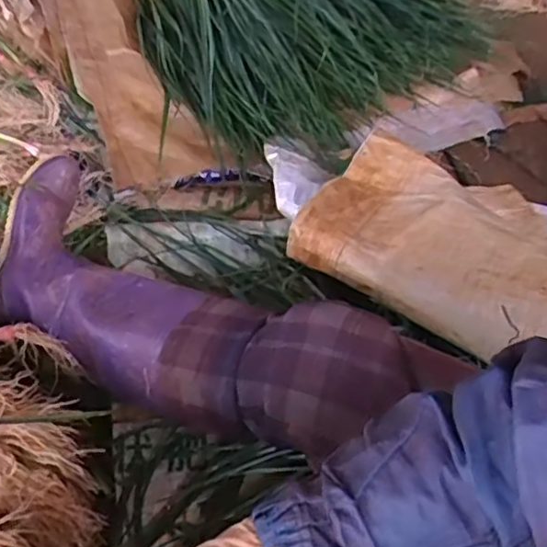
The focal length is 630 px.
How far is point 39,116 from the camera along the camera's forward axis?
87.7 cm

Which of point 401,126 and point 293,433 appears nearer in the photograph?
point 293,433

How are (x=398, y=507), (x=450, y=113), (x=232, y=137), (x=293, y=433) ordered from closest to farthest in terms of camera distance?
1. (x=398, y=507)
2. (x=293, y=433)
3. (x=232, y=137)
4. (x=450, y=113)

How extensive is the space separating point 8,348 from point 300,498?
428 mm

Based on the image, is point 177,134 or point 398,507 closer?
point 398,507

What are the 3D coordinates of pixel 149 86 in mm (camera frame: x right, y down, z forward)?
(-189, -284, 942)

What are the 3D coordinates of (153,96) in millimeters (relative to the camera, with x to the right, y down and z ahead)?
(-183, -268, 940)

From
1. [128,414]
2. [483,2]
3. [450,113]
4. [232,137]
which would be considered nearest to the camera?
[128,414]

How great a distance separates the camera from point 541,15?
1329mm

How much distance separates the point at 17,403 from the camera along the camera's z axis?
0.536 meters

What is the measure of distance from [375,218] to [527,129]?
467 mm

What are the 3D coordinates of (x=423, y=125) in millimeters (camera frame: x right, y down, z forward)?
(250, -248, 1050)

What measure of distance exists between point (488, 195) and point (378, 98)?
0.800 feet

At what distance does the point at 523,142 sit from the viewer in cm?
108.6

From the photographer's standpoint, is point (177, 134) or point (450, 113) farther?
point (450, 113)

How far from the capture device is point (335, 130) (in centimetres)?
100.1

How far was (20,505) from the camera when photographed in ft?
1.554

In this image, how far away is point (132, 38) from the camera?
40.49 inches

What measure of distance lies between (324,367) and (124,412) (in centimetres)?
30.9

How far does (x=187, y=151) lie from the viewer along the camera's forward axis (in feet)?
3.043

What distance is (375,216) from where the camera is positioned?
0.795m

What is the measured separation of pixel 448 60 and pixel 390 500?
913 mm

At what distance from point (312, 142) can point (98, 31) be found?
0.386m
